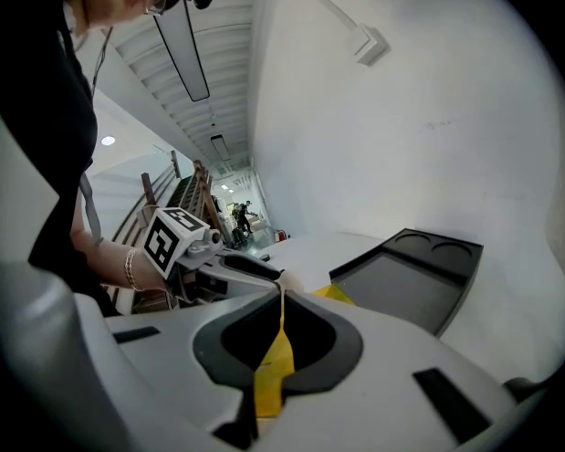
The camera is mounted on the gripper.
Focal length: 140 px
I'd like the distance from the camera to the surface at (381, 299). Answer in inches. 6.9 in from the camera.
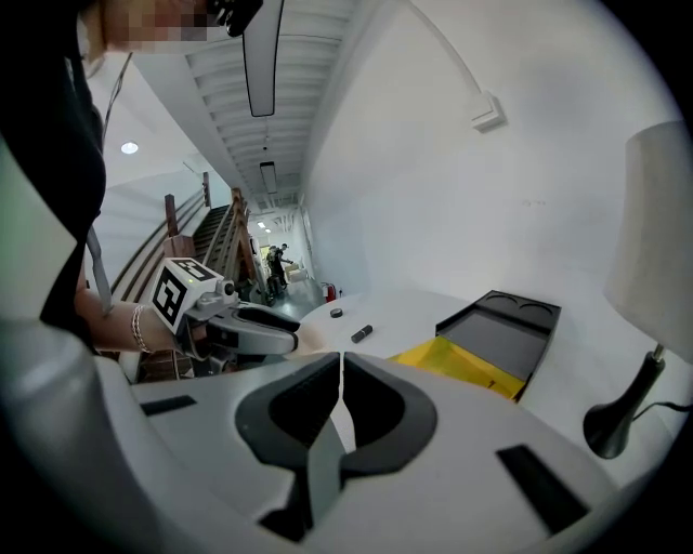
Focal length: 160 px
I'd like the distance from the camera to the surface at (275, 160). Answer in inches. 92.3 in from the camera.
